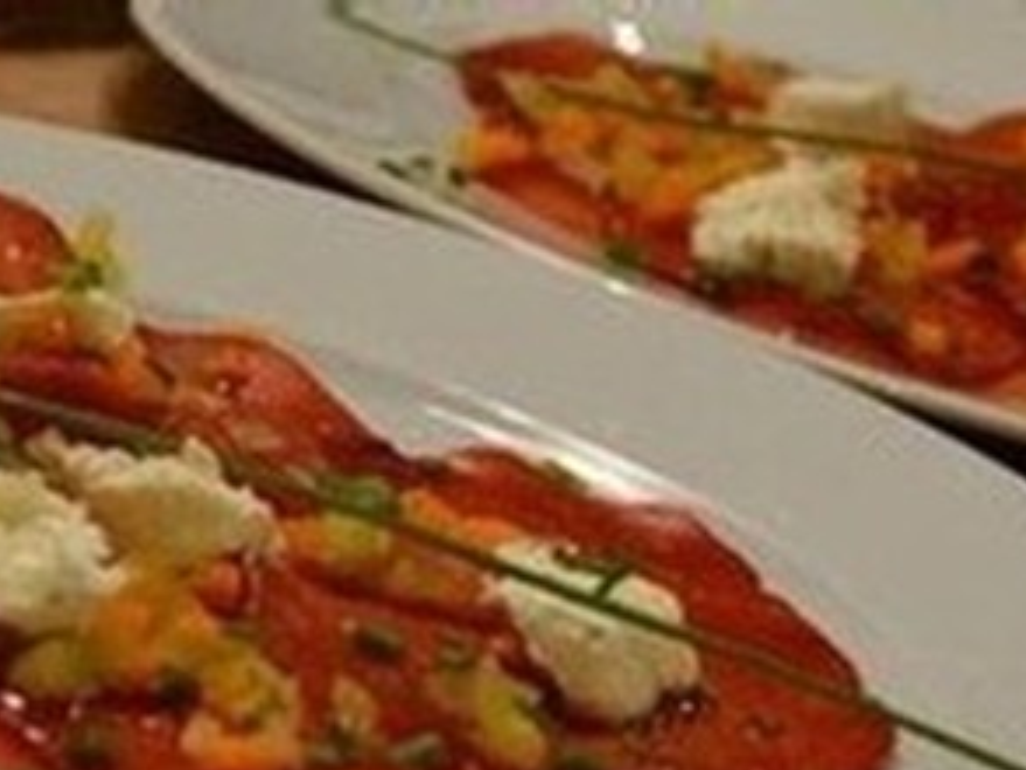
- How far back from the lens is the crumbled cheese at x=162, y=502?
[A] 0.75 m [B] 0.43 m
- A
- how long is the crumbled cheese at x=162, y=502 actually, not in the image
[A] 0.03 m [B] 0.02 m
- A
